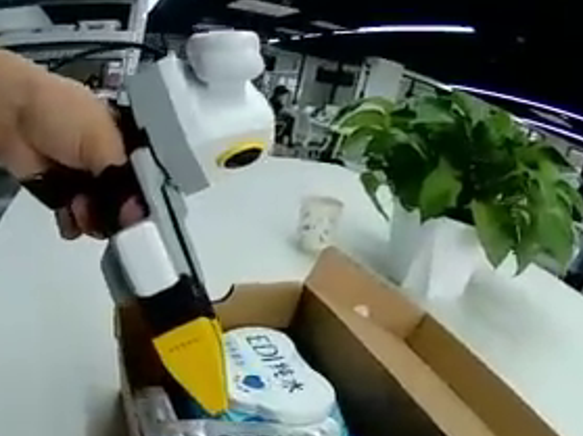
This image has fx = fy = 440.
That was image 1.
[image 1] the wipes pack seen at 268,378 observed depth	0.265m
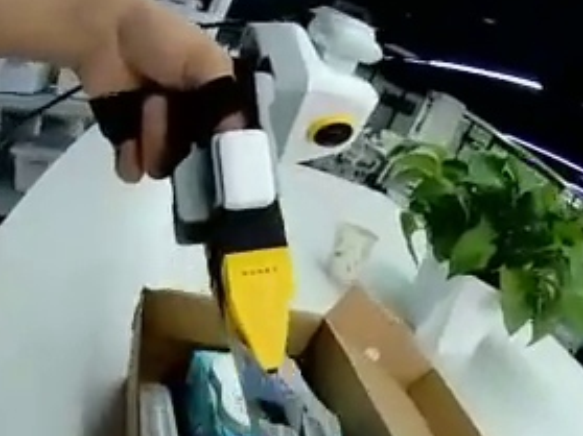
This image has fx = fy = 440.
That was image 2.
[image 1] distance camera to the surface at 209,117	0.216m
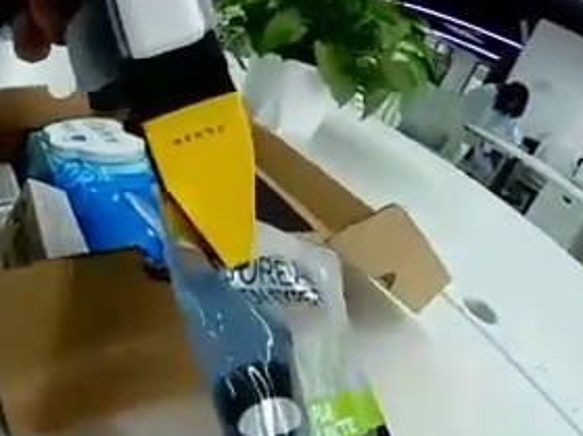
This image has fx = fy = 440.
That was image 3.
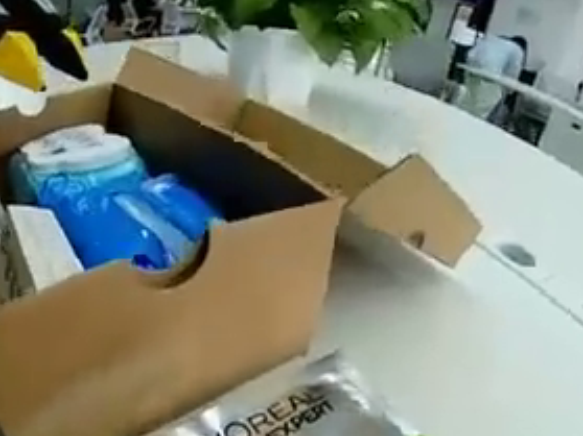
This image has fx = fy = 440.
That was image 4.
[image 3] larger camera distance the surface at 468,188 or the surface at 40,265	the surface at 468,188
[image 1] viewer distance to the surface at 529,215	0.543m
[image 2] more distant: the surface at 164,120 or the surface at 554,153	the surface at 554,153
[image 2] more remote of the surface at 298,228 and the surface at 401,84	the surface at 401,84
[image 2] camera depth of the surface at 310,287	0.642m
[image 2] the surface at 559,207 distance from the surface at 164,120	0.515m
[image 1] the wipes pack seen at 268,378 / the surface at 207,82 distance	0.181m
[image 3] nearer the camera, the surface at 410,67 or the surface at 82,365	the surface at 82,365
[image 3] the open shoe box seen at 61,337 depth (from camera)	0.145m
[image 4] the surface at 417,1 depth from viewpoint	0.611m
